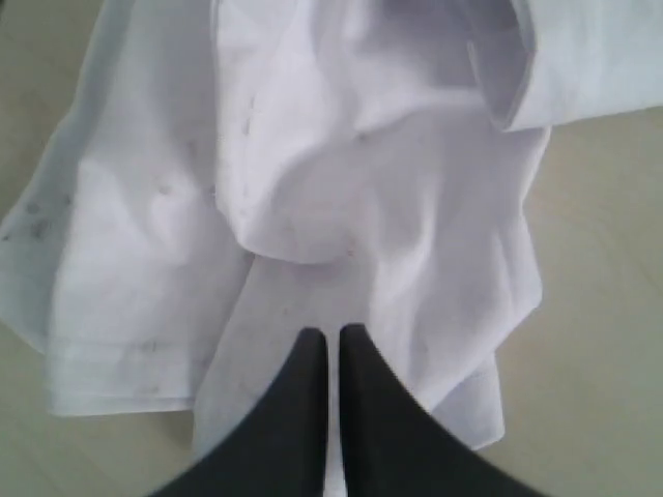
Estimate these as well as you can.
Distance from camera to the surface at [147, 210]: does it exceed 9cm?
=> Yes.
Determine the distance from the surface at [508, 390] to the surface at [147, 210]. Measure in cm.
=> Straight line: 15.7cm.
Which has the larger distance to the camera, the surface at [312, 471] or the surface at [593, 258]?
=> The surface at [593, 258] is further away.
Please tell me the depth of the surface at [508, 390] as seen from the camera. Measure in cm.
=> 18.6cm, roughly.
